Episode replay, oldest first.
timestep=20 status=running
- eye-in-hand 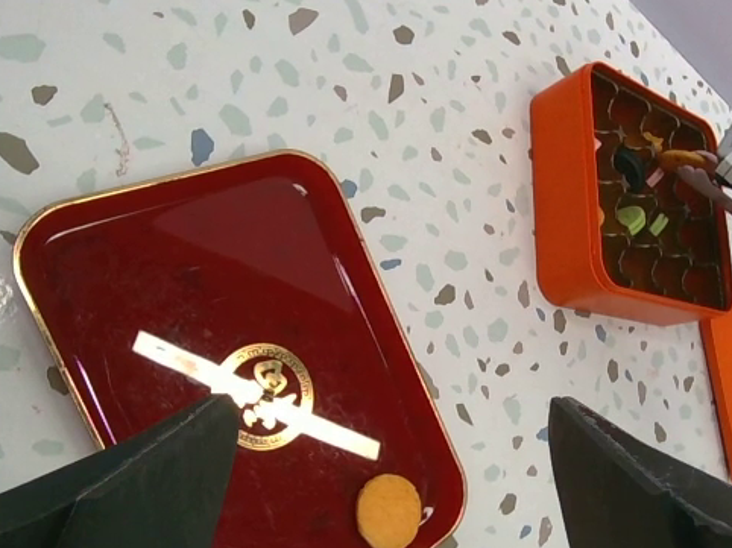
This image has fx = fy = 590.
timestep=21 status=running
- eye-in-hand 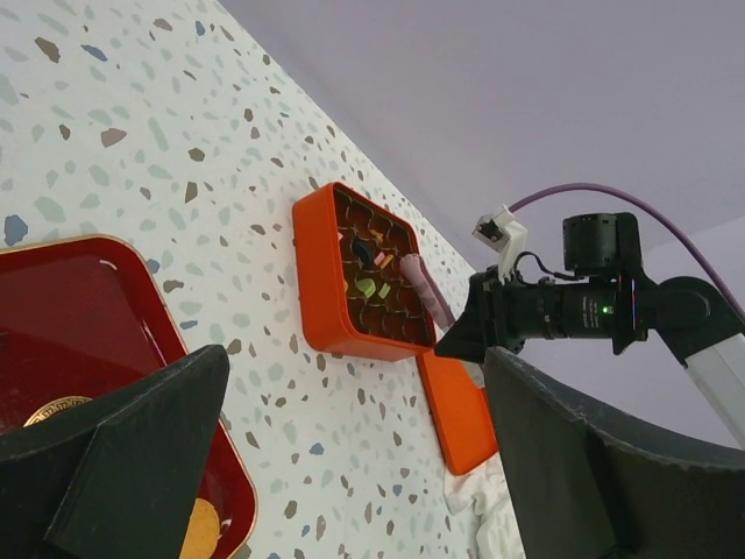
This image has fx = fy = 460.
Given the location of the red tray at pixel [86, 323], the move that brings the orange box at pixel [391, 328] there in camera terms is 209 millimeters to the left, 28 millimeters up and 241 millimeters back.
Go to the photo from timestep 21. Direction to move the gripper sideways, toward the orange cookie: left.
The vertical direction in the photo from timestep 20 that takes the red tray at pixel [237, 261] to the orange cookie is down.
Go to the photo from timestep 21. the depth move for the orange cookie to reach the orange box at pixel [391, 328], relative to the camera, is farther
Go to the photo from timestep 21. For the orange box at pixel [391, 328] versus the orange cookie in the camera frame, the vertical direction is up.
